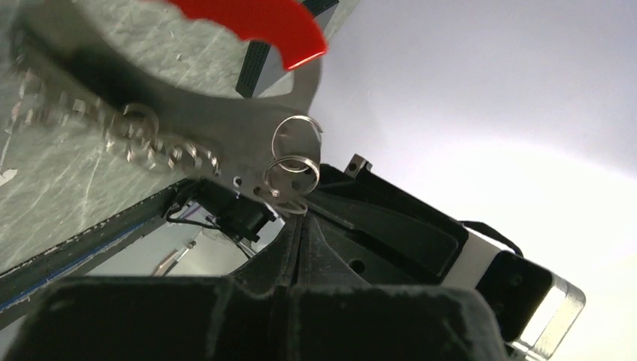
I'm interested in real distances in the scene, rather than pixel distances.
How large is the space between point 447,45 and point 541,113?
0.248 m

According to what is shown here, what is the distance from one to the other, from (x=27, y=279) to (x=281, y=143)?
0.340 meters

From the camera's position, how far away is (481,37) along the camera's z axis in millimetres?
666

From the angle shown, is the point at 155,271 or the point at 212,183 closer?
the point at 212,183

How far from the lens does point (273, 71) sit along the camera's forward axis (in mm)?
418

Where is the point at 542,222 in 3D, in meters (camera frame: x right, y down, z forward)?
(0.528, 0.095, 0.753)

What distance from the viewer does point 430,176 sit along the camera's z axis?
78.5cm

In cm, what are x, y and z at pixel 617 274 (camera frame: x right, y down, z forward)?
(69.7, 21.2, 74.5)

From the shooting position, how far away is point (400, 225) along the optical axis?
0.597 ft

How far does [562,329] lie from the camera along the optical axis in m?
0.156

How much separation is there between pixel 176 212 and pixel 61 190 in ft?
0.997

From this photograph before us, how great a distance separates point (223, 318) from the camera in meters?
0.035

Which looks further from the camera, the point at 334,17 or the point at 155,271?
the point at 155,271

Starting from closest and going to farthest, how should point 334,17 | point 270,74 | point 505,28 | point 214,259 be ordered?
point 270,74 → point 334,17 → point 505,28 → point 214,259

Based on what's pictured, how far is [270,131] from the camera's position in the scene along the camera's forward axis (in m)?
0.146

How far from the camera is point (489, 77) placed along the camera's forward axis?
0.686 meters

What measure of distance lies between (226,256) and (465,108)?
3.103 ft
